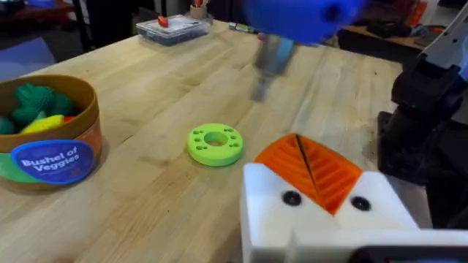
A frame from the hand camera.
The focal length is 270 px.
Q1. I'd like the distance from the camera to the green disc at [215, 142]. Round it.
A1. Around 43 centimetres

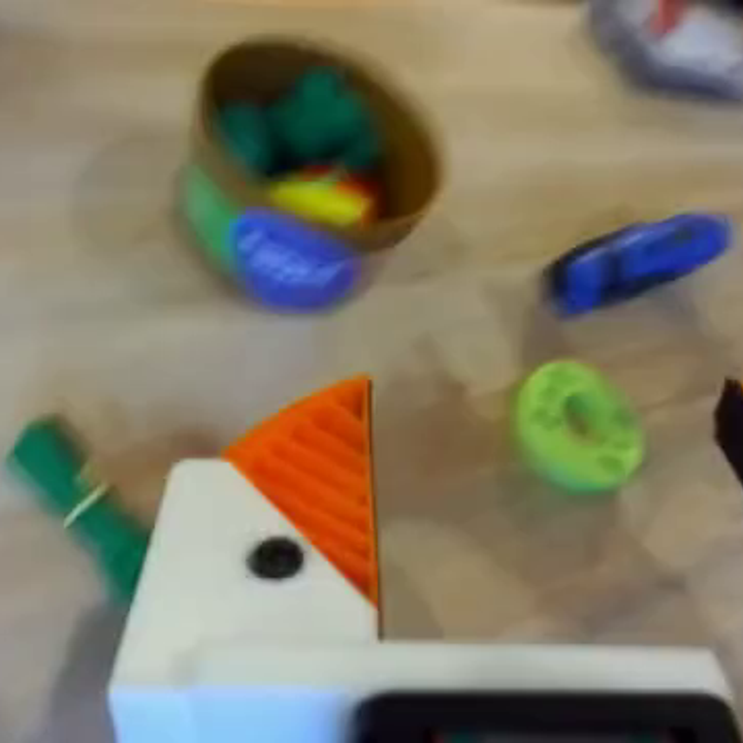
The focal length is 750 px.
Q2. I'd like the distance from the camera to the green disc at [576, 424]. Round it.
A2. Around 50 centimetres

